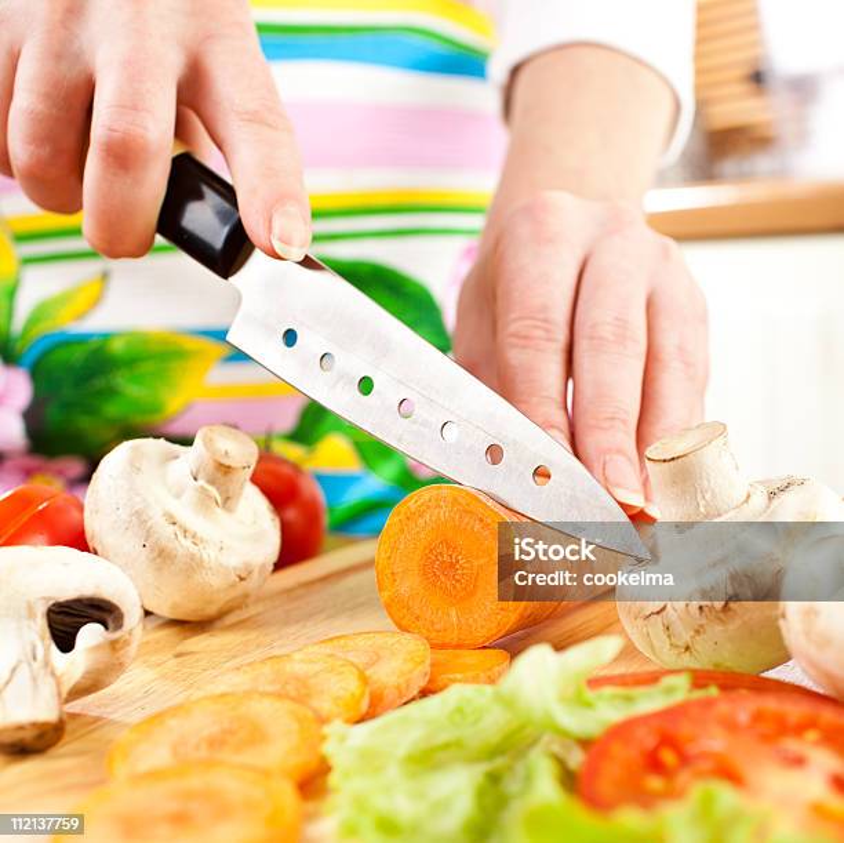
- Give your best guess for how wide the kitchen knife at (382, 371) is. Answer in inches. No need to be exact. Digits only.
= 1
- So how long's the carrot slice at (224, 737)? Answer in inches. No need to be exact. Digits only.
= 2
- Could you tell me the width of the whole mushroom at (185, 522)? Answer in inches. No need to be exact. Digits only.
= 2
